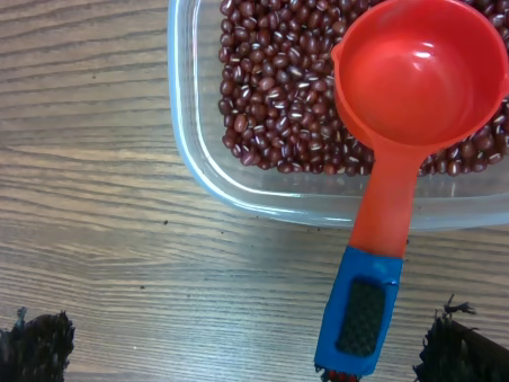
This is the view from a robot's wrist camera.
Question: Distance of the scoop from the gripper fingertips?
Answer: I'd put it at 5.1 inches.

